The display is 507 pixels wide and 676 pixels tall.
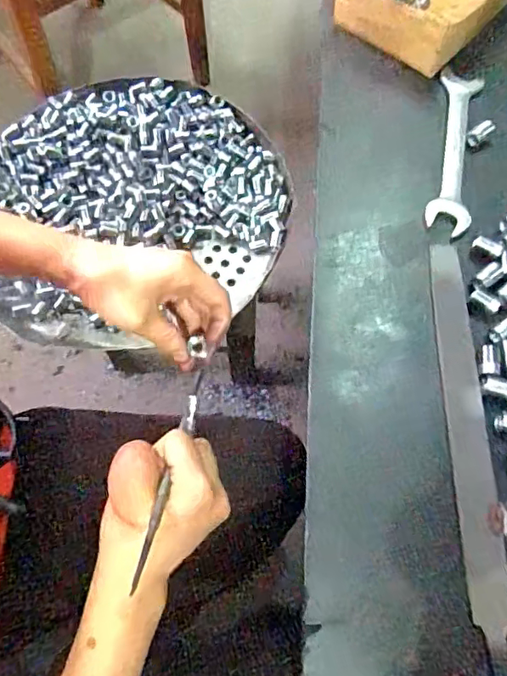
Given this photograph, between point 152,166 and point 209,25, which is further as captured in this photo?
point 209,25

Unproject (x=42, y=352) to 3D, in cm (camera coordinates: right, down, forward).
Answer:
(-39.1, 2.7, 100.0)

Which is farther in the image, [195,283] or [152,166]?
[152,166]

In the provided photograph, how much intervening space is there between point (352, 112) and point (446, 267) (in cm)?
25.4

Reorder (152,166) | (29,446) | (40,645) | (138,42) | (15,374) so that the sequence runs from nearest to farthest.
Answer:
(40,645) < (29,446) < (152,166) < (15,374) < (138,42)

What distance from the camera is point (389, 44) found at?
1.583 feet

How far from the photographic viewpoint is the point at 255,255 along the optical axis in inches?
25.39

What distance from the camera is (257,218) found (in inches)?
25.40

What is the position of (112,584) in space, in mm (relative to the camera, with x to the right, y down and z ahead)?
(-86, 151, 334)

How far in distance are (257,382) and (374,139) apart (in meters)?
0.519

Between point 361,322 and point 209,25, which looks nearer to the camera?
point 361,322

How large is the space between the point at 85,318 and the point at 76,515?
237mm

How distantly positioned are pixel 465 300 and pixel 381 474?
0.137m

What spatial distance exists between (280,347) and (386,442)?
0.643m

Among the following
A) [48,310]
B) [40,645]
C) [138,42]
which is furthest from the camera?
[138,42]

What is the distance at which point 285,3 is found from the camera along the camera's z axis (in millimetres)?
1489

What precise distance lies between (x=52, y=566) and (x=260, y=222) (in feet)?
1.378

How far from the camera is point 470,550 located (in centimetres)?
32.3

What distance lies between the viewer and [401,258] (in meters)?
0.405

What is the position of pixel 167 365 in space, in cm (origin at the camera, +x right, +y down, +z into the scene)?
(-15.8, 5.0, 99.5)

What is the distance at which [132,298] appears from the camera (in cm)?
36.8

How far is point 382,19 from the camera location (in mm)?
463

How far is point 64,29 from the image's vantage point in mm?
1375
